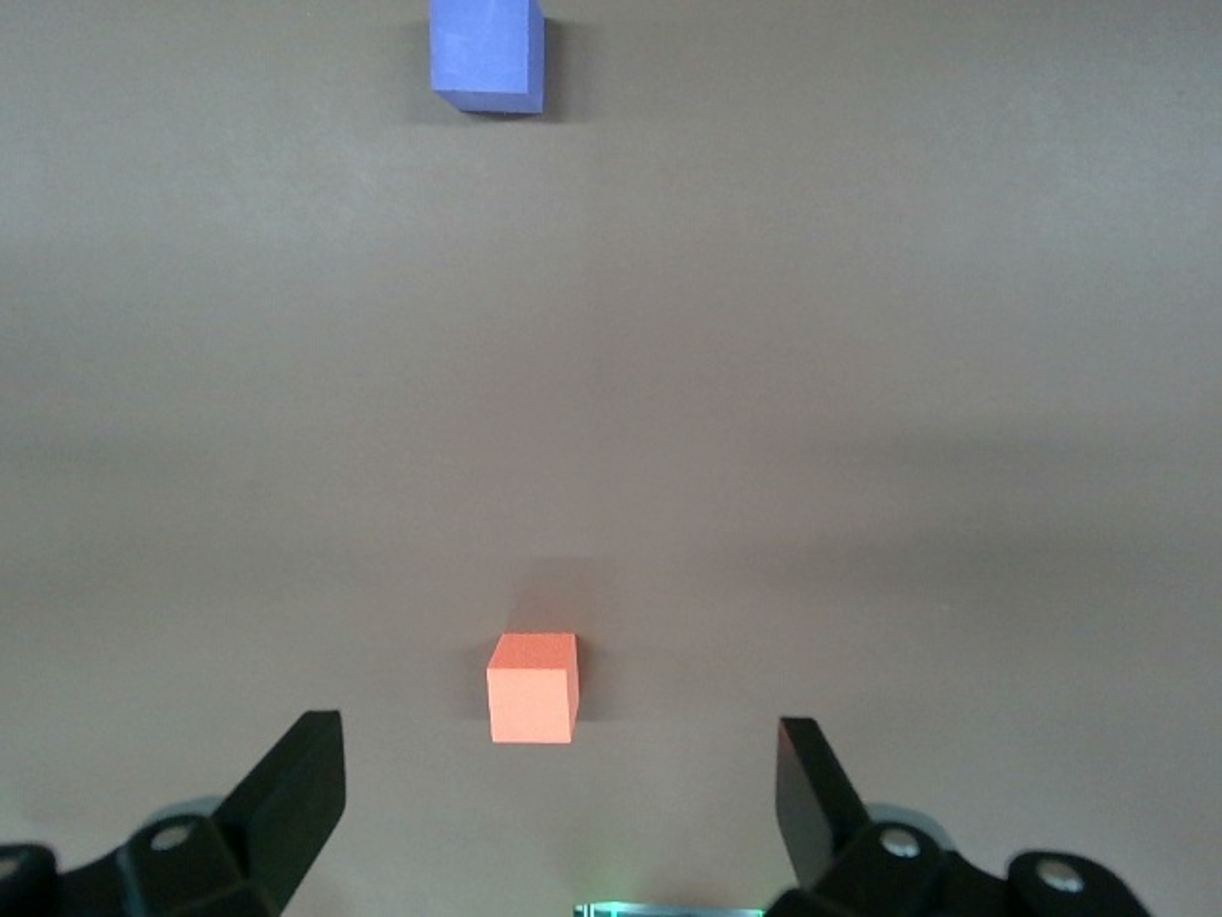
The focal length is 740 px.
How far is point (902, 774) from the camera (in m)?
0.618
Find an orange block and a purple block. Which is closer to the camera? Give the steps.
Orange block: pixel (533, 686), depth ≈ 55.3 cm
Purple block: pixel (487, 54), depth ≈ 44.1 cm
Compare the depths: 44.1 < 55.3
Answer: purple block
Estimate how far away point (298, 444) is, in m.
0.571
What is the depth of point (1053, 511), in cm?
55.4
